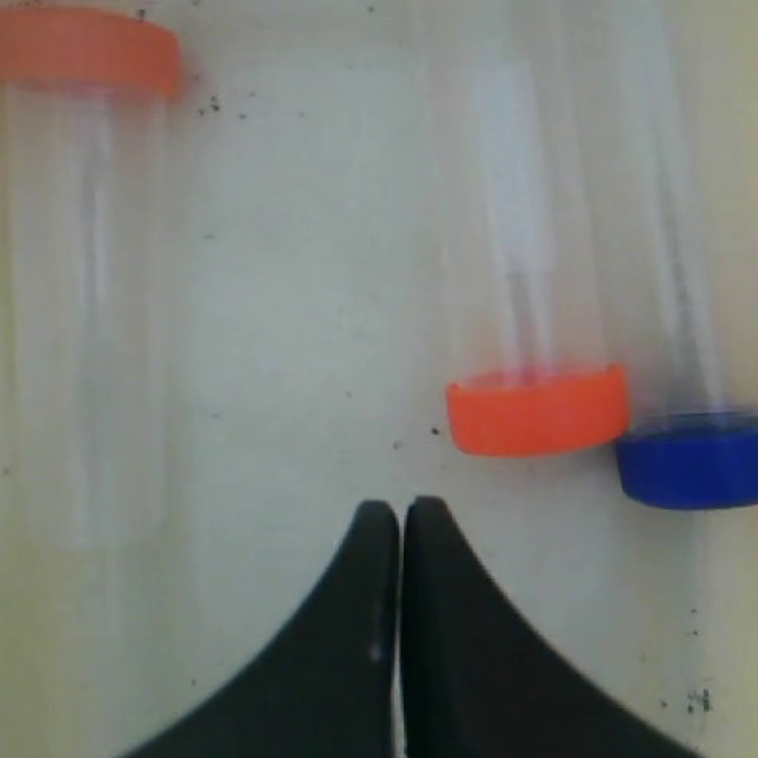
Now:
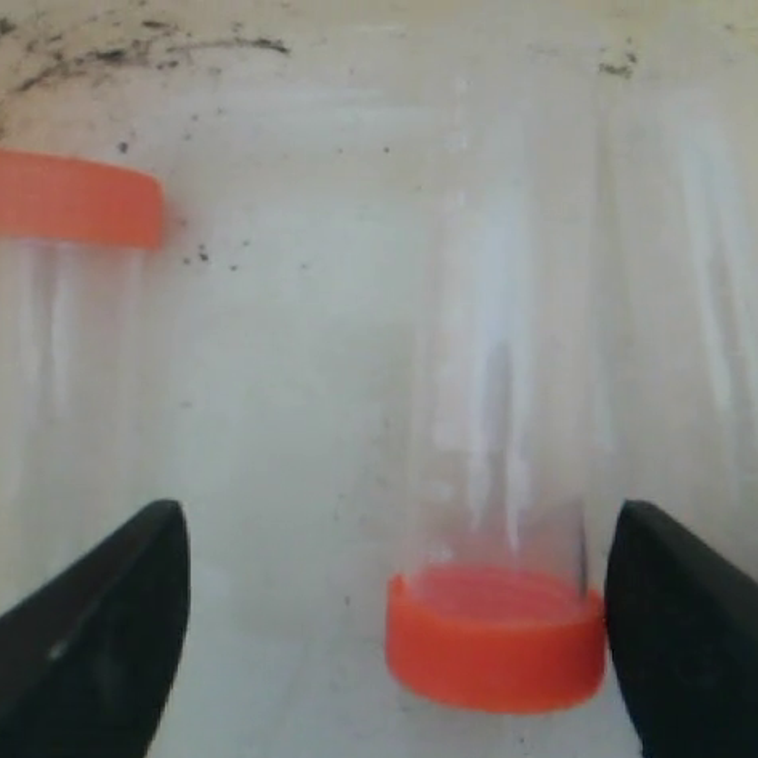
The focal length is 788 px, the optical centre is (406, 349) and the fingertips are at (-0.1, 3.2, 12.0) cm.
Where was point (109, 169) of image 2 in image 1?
[136, 22]
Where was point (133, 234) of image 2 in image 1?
[158, 81]
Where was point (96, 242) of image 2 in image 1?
[128, 87]
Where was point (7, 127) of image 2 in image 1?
out of view
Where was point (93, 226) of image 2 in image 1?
[125, 73]
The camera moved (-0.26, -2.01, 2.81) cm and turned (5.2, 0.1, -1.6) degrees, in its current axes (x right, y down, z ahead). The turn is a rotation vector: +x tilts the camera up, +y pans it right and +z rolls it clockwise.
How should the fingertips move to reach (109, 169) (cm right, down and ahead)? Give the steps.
Same point in image 1: (136, 22)
Lens distortion: small
Corrected for the turn = (136, 22) rotated by (-5.2, -0.1, 1.6) degrees = (151, 96)
Disparity in y = 96 − 169 = -73 px
Pixels from centre = 96 − 349 = -253 px
Depth = (focal length × move down − pixels from centre × move ahead) / disparity = (788 × (-2.01) − (-253) × 2.81) / (-73) = (-1583.88 − (-710.93)) / (-73) = -872.95 / (-73) = 12.0 cm
Right of the camera = (x − centre x) × depth / focal length = (109 − 406) × 12.0 / 788 = -4.5 cm
Down from the camera = (y − centre y) × depth / focal length = (169 − 349) × 12.0 / 788 = -2.7 cm
From the fingertips = (right, down, depth) − fingertips = (-4.5, -2.7, 12.0) − (-0.1, 3.2, 12.0) = (-4.4, -5.9, 0.0) cm
Between the fingers? no
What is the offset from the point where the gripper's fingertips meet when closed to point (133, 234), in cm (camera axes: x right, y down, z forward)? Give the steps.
Same point in image 1: (158, 81)
Lens distortion: small
Corrected for the turn = (158, 81) rotated by (-5.2, -0.1, 1.6) degrees = (169, 152)
Disparity in y = 152 − 234 = -82 px
Pixels from centre = 152 − 349 = -197 px
Depth = (focal length × move down − pixels from centre × move ahead) / disparity = (788 × (-2.01) − (-197) × 2.81) / (-82) = (-1583.88 − (-553.57)) / (-82) = -1030.31 / (-82) = 12.6 cm
Right of the camera = (x − centre x) × depth / focal length = (133 − 406) × 12.6 / 788 = -4.4 cm
Down from the camera = (y − centre y) × depth / focal length = (234 − 349) × 12.6 / 788 = -1.8 cm
From the fingertips = (right, down, depth) − fingertips = (-4.4, -1.8, 12.6) − (-0.1, 3.2, 12.0) = (-4.3, -5.0, 0.6) cm
Between the fingers? no
